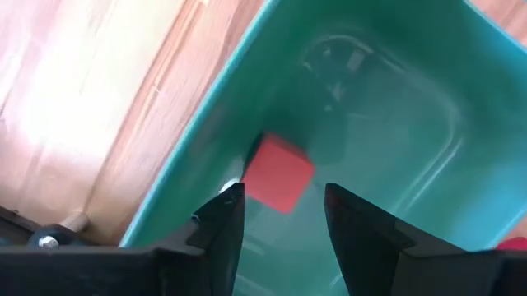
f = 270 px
which direction should the robot hand go, and how much, to face the teal bin located at 381,80 straight on
No need to be exact. -> 2in to the right, 2in up
Work out how the tool tip must move in its own frame to touch the red cube located at 281,169. No need to be exact. -> 0in to the left, 0in up, 1in forward
Where along the depth axis is the teal bin located at 381,80, counting from the camera? No need to be exact. -> 6in
